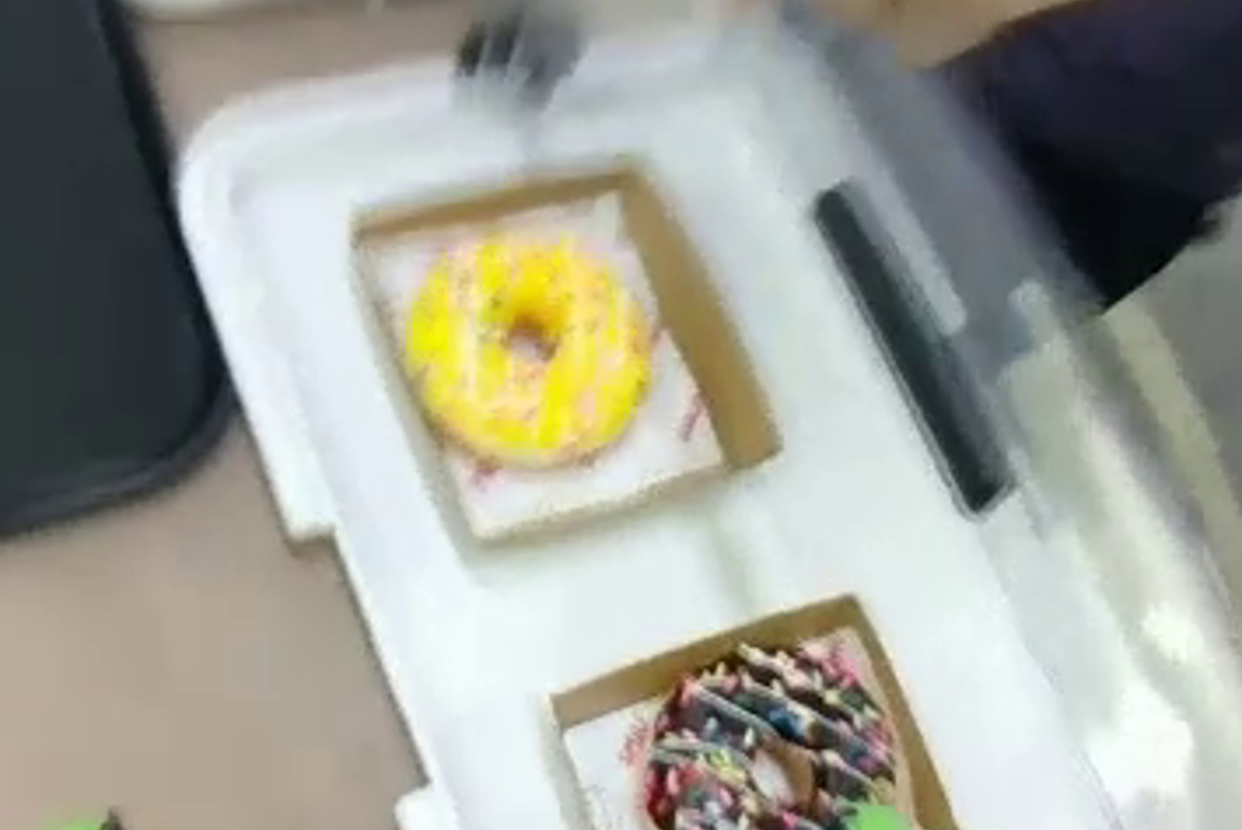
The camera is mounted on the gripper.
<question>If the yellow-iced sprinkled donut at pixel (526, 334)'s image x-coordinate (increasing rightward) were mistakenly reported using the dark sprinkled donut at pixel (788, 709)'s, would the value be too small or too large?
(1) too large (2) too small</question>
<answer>1</answer>
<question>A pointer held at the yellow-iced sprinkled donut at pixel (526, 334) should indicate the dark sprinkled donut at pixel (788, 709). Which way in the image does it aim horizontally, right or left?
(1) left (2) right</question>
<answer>2</answer>
